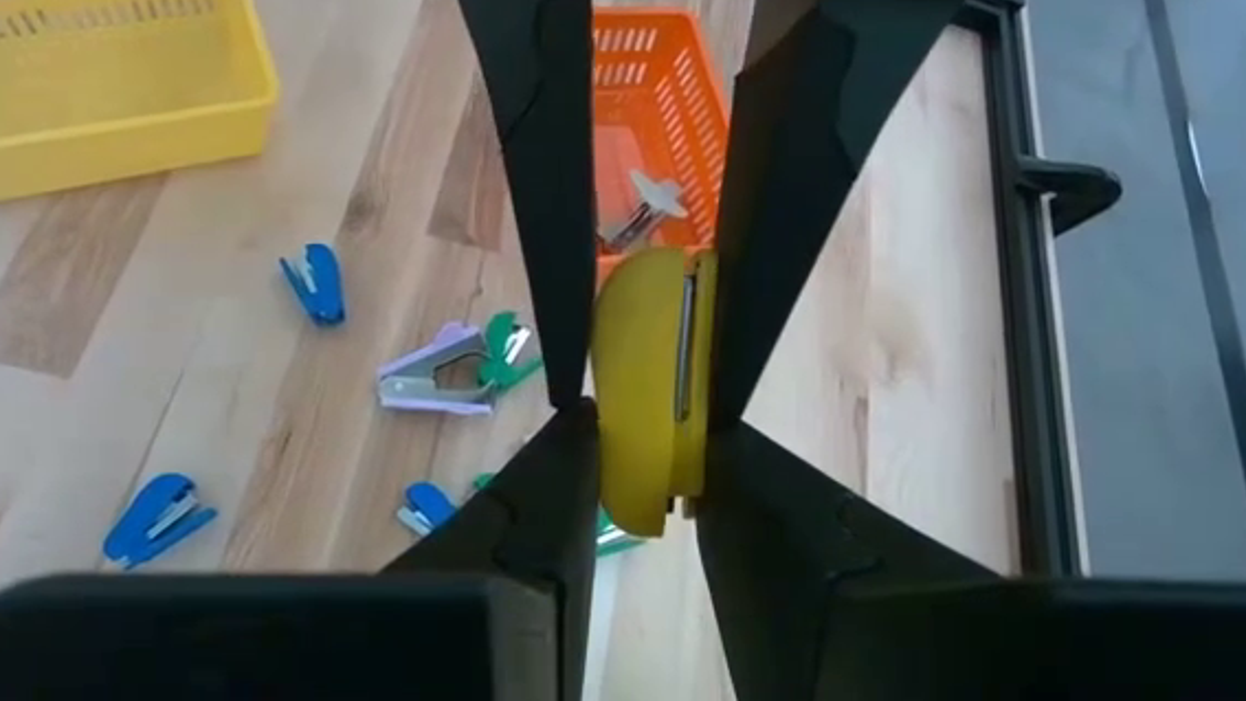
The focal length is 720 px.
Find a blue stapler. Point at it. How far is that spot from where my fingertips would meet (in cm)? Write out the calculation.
Where the fingertips would meet: pixel (647, 429), depth ≈ 10.9 cm
Blue stapler: pixel (310, 273), depth ≈ 34.4 cm
Ahead = object depth - fingertip depth = 34.4 - 10.9 = 23.5 cm
Right of the fingertips ≈ -14.0 cm
Down from the fingertips ≈ -3.5 cm
Total distance = √(ahead² + right² + down²) = √(23.5² + (-14.0)² + (-3.5)²) = 27.6 cm
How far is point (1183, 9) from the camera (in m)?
2.196
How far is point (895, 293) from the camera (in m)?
0.438
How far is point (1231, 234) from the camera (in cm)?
185.8
